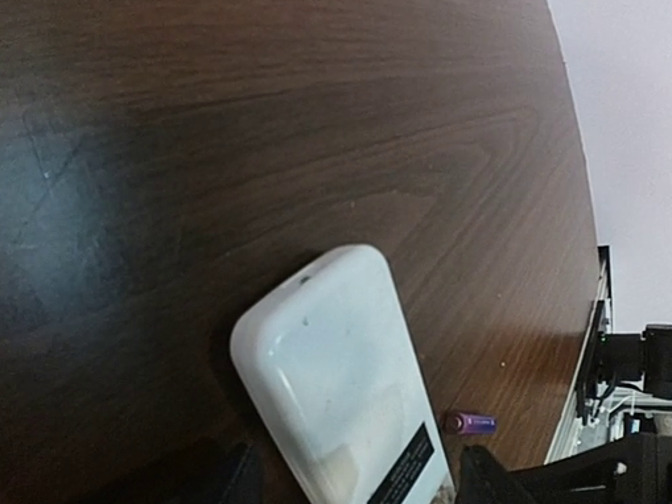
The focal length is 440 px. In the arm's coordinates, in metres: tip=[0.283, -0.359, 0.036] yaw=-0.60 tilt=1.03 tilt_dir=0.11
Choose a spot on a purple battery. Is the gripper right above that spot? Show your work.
Purple battery: at (457, 421)
Spot straight below the gripper: (317, 454)
Offset right in the picture ≈ 0.103 m
Offset up in the picture ≈ -0.013 m (measured parallel to the ground, though from here the point appears above the landing spot)
Picture right, in the arm's axes = (cos(yaw), sin(yaw)) = (cos(-0.60), sin(-0.60)) = (0.825, -0.565)
Picture up, in the arm's axes = (-sin(yaw), cos(yaw)) = (0.565, 0.825)
Move = offset right × picture right + offset up × picture up = 0.103 × (0.825, -0.565) + (-0.013) × (0.565, 0.825) = (0.078, -0.069) m
Target = tip + move = (0.283, -0.359) + (0.078, -0.069) = (0.361, -0.428) m
Distance to move = √(0.078² + (-0.069)²) = 0.104 m
Lined up (within 0.02 m)? 0.104 ≥ 0.02, so no
